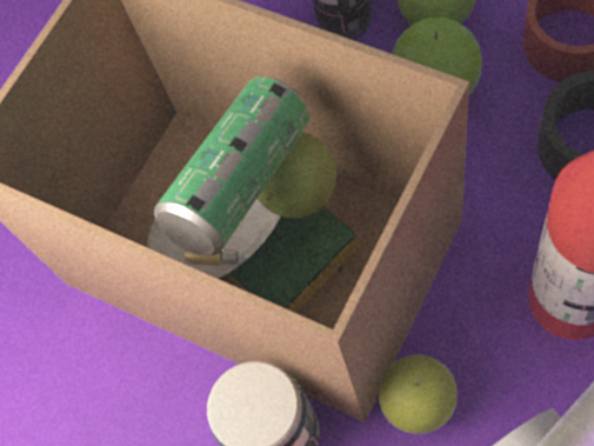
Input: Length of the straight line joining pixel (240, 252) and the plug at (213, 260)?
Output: 47 mm.
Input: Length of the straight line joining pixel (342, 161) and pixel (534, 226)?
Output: 178 mm.
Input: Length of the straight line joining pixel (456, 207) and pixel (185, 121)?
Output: 286 mm.
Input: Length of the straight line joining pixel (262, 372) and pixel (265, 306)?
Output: 119 mm.
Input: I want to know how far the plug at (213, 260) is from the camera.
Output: 738 mm.
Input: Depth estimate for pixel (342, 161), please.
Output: 818 mm.
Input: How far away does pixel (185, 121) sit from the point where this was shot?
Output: 899 mm.
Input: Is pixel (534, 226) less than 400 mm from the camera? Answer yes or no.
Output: No.
